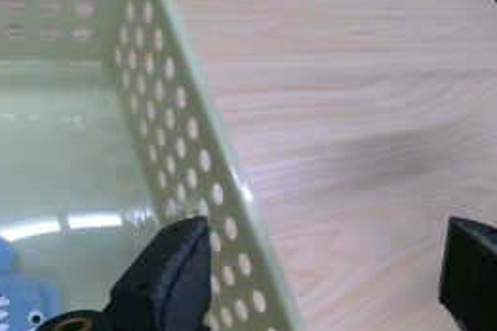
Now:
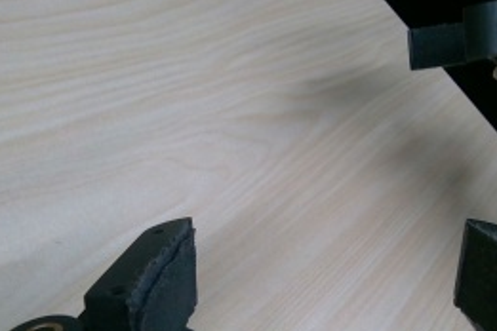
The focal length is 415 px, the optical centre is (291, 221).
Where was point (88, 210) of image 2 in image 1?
[386, 231]
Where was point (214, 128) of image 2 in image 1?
[447, 192]
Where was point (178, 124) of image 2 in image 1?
[428, 185]
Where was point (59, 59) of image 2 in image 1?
[373, 132]
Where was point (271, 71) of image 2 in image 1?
[481, 156]
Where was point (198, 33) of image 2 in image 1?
[441, 122]
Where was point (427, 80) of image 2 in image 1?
out of view
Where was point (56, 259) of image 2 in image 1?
[372, 256]
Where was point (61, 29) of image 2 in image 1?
[373, 111]
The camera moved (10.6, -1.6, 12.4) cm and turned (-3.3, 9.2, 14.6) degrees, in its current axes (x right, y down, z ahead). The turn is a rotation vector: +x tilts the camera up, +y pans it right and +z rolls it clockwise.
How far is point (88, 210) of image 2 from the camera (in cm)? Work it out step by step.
Same point in image 1: (386, 231)
Lens distortion: small
With the camera's turn undone = (386, 231) rotated by (3.3, -9.2, -14.6) degrees = (315, 192)
Shift in x = 315 - 88 = 227 px
Pixels from centre = 315 - 291 = 24 px
Depth = (focal length * move right - pixels from centre * move ahead) / shift = (415 * 10.6 - 24 * 12.4) / 227 = (4399 - 297.6) / 227 = 4101.4 / 227 = 18.1 cm
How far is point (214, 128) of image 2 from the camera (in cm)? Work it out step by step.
Same point in image 1: (447, 192)
Lens distortion: small
With the camera's turn undone = (447, 192) rotated by (3.3, -9.2, -14.6) degrees = (362, 141)
Shift in x = 362 - 214 = 148 px
Pixels from centre = 362 - 291 = 71 px
Depth = (focal length * move right - pixels from centre * move ahead) / shift = (415 * 10.6 - 71 * 12.4) / 148 = (4399 - 880.4) / 148 = 3518.6 / 148 = 23.8 cm
